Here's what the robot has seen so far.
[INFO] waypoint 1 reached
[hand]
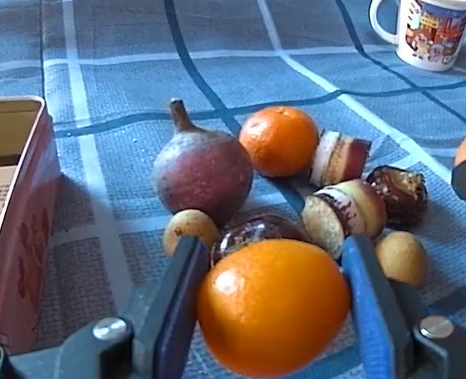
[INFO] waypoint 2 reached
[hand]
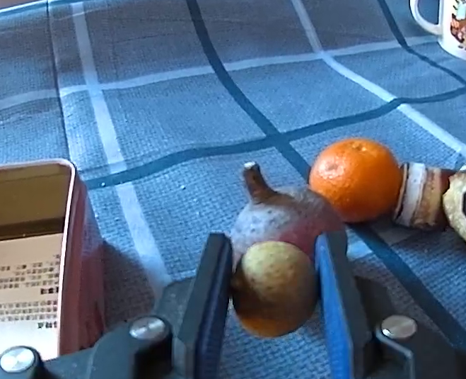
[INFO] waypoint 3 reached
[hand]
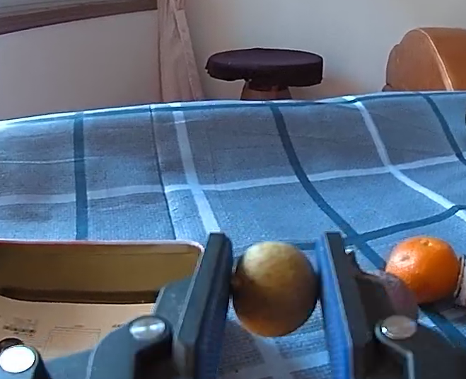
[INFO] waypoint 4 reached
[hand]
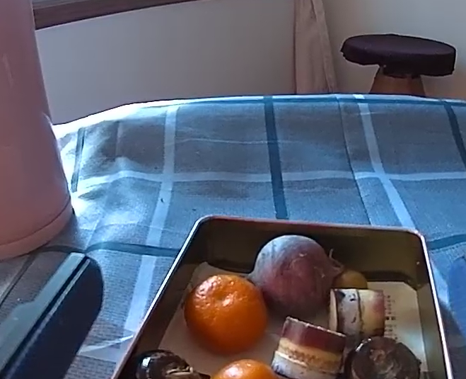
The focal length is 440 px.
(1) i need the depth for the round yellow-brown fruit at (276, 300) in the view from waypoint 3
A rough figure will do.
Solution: Approximately 4 inches
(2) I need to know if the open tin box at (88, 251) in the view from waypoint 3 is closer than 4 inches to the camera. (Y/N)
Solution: N
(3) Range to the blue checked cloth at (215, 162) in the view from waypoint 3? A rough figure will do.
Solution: Approximately 16 inches
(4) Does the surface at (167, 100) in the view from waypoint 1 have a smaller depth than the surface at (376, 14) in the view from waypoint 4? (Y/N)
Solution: Y
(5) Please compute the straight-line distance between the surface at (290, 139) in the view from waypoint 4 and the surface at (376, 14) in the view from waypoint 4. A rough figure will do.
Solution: Approximately 89 inches
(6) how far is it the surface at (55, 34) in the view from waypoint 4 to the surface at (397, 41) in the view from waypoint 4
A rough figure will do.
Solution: Approximately 67 inches
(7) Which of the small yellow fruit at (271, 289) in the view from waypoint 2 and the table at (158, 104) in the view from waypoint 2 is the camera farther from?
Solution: The table
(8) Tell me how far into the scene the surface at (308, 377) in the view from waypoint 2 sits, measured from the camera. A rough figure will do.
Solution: Approximately 6 inches
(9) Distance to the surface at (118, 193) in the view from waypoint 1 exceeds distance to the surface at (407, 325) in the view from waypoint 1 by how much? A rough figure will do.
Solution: Approximately 6 inches
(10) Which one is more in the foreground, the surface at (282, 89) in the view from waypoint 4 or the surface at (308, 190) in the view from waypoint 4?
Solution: The surface at (308, 190) in the view from waypoint 4
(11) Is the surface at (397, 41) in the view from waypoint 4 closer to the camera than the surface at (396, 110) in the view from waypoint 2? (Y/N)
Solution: N
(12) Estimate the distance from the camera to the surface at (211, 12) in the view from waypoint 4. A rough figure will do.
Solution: Approximately 67 inches
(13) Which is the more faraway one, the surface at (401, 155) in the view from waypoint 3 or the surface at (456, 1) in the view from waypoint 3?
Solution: The surface at (456, 1) in the view from waypoint 3
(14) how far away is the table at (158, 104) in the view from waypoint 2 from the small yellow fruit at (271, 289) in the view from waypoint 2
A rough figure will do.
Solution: Approximately 9 inches
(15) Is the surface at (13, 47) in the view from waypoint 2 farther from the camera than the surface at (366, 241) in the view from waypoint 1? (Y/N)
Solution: Y
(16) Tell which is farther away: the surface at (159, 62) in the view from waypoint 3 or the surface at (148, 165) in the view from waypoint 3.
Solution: The surface at (159, 62) in the view from waypoint 3
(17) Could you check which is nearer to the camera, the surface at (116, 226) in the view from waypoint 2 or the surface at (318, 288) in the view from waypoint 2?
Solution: The surface at (318, 288) in the view from waypoint 2
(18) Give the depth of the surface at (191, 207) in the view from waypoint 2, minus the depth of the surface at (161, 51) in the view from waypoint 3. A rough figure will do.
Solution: -84 inches
